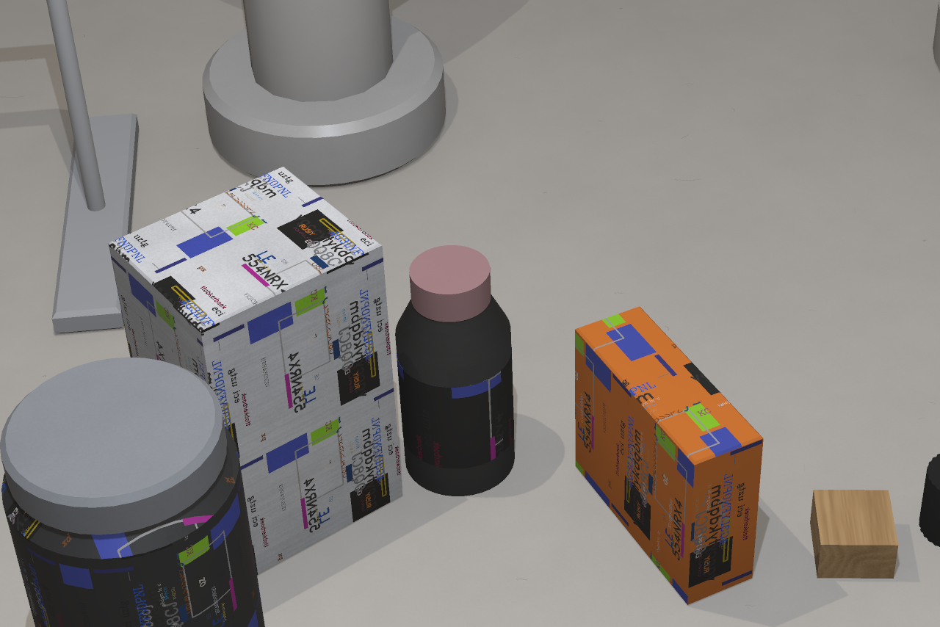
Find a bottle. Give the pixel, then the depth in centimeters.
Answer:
(455, 375), 71.5 centimeters

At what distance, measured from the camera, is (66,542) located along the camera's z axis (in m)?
0.561

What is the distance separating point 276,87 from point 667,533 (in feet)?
1.090

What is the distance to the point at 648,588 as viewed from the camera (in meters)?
0.712

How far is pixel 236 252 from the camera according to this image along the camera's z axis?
676 millimetres

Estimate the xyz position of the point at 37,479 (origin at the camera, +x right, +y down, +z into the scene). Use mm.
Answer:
(-125, 48, 556)

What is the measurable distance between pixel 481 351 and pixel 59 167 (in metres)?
0.320

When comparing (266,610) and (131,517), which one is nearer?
(131,517)

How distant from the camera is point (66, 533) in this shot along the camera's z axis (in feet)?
1.840

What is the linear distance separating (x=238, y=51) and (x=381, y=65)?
8.0cm

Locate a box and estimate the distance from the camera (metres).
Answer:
(667,454), 0.678 metres

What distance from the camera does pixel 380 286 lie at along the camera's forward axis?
27.05 inches

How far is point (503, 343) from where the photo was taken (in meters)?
0.721

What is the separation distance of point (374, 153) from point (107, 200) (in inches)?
5.02

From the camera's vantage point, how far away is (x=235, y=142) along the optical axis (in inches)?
36.25

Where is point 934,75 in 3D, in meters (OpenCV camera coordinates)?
(0.237, -0.122, 0.980)

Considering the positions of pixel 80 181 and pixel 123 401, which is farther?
pixel 80 181

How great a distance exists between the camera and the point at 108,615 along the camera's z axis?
0.574 metres
